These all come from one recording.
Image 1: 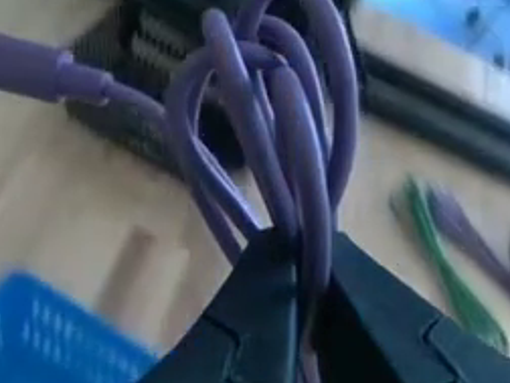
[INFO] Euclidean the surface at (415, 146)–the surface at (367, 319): 57.7 centimeters
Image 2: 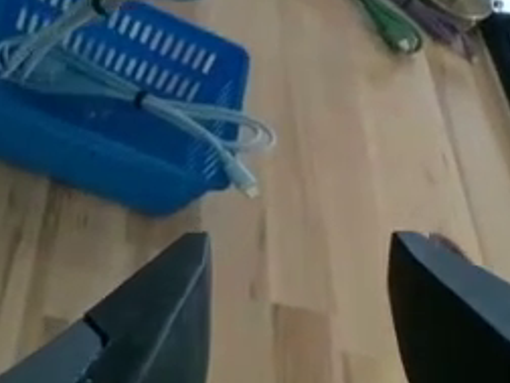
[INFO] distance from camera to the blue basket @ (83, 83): 37.2 centimeters
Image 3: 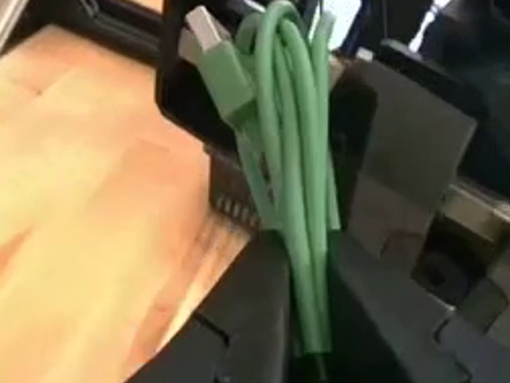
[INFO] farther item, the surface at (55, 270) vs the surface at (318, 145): The surface at (55, 270)
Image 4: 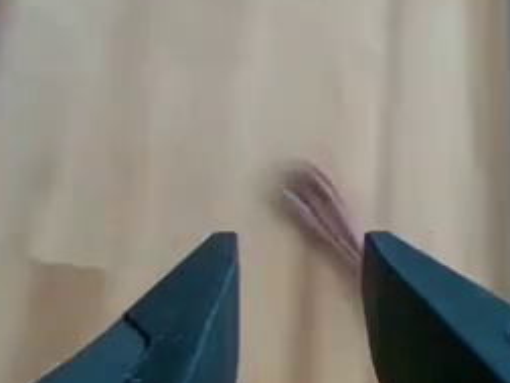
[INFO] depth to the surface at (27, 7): 34.9 centimeters
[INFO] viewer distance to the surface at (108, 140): 34.5 centimeters
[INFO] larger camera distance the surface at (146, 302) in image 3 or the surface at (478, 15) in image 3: The surface at (146, 302) in image 3
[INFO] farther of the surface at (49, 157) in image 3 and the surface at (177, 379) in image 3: The surface at (49, 157) in image 3
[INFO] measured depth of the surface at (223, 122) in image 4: 36.7 centimeters
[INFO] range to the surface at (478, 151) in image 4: 41.5 centimeters
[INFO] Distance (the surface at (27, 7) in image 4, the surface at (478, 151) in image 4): 28.3 centimeters
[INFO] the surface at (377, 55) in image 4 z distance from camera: 41.0 centimeters
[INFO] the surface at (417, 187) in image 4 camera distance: 39.5 centimeters
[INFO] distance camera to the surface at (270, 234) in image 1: 10.3 centimeters
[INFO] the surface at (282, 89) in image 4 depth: 38.4 centimeters
